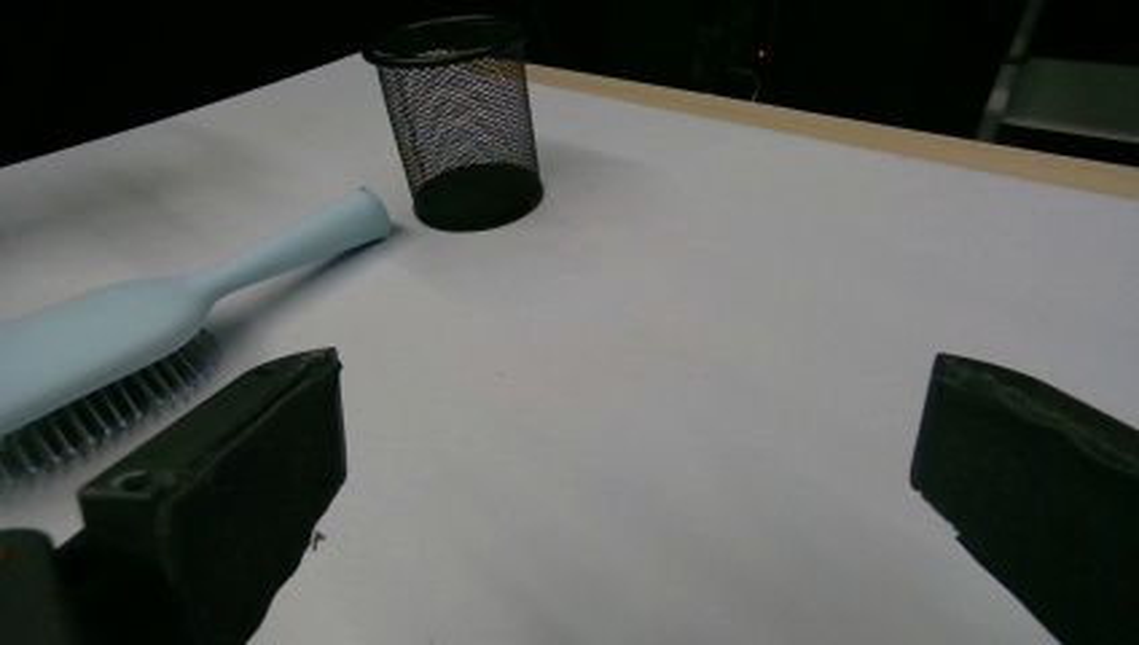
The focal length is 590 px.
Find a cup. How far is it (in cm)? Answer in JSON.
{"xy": [449, 60], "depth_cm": 28.1}
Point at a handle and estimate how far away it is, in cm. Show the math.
Position in the image: (350, 221)
Edges: (208, 294), (383, 207)
Size in the image = √((383 - 208)² + (294 - 207)²) = 195 px
Real size ≈ 10.3 cm
Distance from the camera = focal length · real size / size in the image = 590 · 10.3 / 195 = 31.2 cm
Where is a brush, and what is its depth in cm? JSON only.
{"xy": [108, 353], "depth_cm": 23.3}
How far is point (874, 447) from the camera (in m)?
0.201
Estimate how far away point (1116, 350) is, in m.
0.222
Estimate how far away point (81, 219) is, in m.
0.414
